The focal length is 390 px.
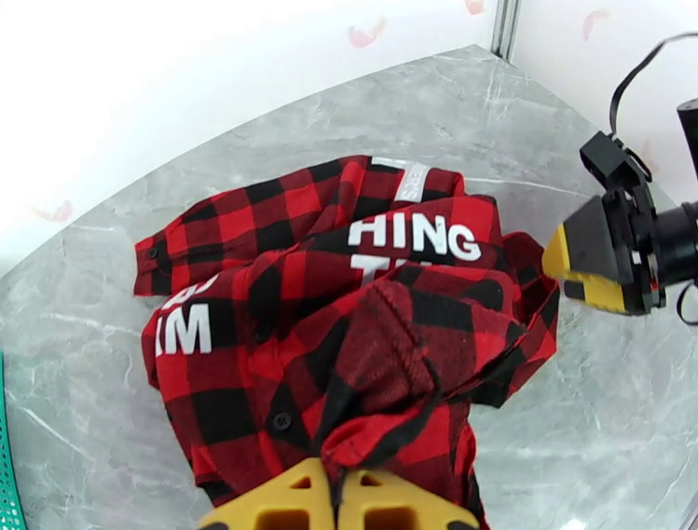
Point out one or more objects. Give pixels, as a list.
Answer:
- plaid garment (349, 296)

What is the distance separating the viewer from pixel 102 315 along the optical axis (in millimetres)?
345

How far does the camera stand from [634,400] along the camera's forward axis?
0.898ft

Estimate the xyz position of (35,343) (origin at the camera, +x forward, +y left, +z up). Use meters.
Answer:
(0.327, 0.358, -0.085)

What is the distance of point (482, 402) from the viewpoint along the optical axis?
0.943 ft

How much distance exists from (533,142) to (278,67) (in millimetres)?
346

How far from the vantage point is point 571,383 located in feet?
0.956

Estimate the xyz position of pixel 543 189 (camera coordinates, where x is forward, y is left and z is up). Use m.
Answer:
(0.410, -0.228, 0.090)

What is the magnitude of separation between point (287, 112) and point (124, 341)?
0.352 m

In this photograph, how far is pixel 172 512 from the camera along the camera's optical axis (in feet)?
0.805

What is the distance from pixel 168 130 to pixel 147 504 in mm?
414

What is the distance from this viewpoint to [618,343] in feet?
1.003

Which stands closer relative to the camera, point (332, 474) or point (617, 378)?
point (332, 474)

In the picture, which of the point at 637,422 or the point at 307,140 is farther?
the point at 307,140

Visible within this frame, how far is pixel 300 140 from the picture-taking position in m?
0.462

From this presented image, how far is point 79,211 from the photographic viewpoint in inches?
16.43

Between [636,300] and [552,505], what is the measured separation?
17.8cm

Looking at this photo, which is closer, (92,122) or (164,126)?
(92,122)
